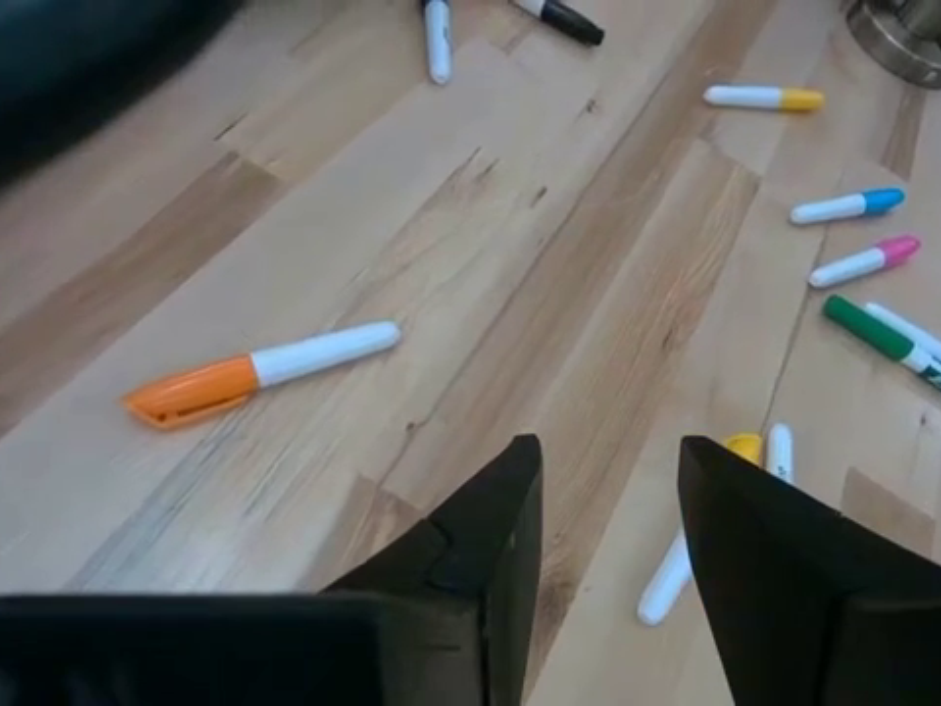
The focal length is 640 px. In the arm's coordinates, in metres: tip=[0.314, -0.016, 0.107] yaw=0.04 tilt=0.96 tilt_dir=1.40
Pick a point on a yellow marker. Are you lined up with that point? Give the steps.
Yellow marker: at (732, 97)
Where the gripper would land if lowered straight down: (488, 612)
Gap right in the picture ≈ 0.127 m
Gap up in the picture ≈ 0.297 m
Picture right, in the arm's axes = (cos(yaw), sin(yaw)) = (cos(0.04), sin(0.04)) = (0.999, 0.040)
Picture up, in the arm's axes = (-sin(yaw), cos(yaw)) = (-0.040, 0.999)
Move = gap right × picture right + gap up × picture up = 0.127 × (0.999, 0.040) + 0.297 × (-0.040, 0.999) = (0.115, 0.302) m
Goal = tip + move = (0.314, -0.016) + (0.115, 0.302) = (0.429, 0.286) m
Length of the move = √(0.115² + 0.302²) = 0.323 m
Lined up (within 0.02 m)? 0.323 ≥ 0.02, so no
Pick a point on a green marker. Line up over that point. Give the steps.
Green marker: at (892, 344)
Where the gripper would land if lowered straight down: (488, 612)
Gap right in the picture ≈ 0.194 m
Gap up in the picture ≈ 0.134 m
Picture right, in the arm's axes = (cos(yaw), sin(yaw)) = (cos(0.04), sin(0.04)) = (0.999, 0.040)
Picture up, in the arm's axes = (-sin(yaw), cos(yaw)) = (-0.040, 0.999)
Move = gap right × picture right + gap up × picture up = 0.194 × (0.999, 0.040) + 0.134 × (-0.040, 0.999) = (0.188, 0.142) m
Goal = tip + move = (0.314, -0.016) + (0.188, 0.142) = (0.502, 0.126) m
Length of the move = √(0.188² + 0.142²) = 0.236 m
Lined up to begin with (within 0.02 m)? 0.236 ≥ 0.02, so no
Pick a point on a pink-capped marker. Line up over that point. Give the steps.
Pink-capped marker: at (892, 252)
Where the gripper would land if lowered straight down: (488, 612)
Gap right in the picture ≈ 0.211 m
Gap up in the picture ≈ 0.197 m
Picture right, in the arm's axes = (cos(yaw), sin(yaw)) = (cos(0.04), sin(0.04)) = (0.999, 0.040)
Picture up, in the arm's axes = (-sin(yaw), cos(yaw)) = (-0.040, 0.999)
Move = gap right × picture right + gap up × picture up = 0.211 × (0.999, 0.040) + 0.197 × (-0.040, 0.999) = (0.203, 0.205) m
Goal = tip + move = (0.314, -0.016) + (0.203, 0.205) = (0.517, 0.189) m
Length of the move = √(0.203² + 0.205²) = 0.289 m
Lined up to begin with (within 0.02 m)? 0.289 ≥ 0.02, so no
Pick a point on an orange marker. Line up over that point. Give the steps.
Orange marker: at (191, 395)
Where the gripper would land if lowered straight down: (488, 612)
Gap right in the picture ≈ -0.103 m
Gap up in the picture ≈ 0.057 m
Picture right, in the arm's axes = (cos(yaw), sin(yaw)) = (cos(0.04), sin(0.04)) = (0.999, 0.040)
Picture up, in the arm's axes = (-sin(yaw), cos(yaw)) = (-0.040, 0.999)
Move = gap right × picture right + gap up × picture up = -0.103 × (0.999, 0.040) + 0.057 × (-0.040, 0.999) = (-0.105, 0.053) m
Goal = tip + move = (0.314, -0.016) + (-0.105, 0.053) = (0.209, 0.037) m
Length of the move = √((-0.105)² + 0.053²) = 0.118 m
Lined up to begin with (within 0.02 m)? 0.118 ≥ 0.02, so no
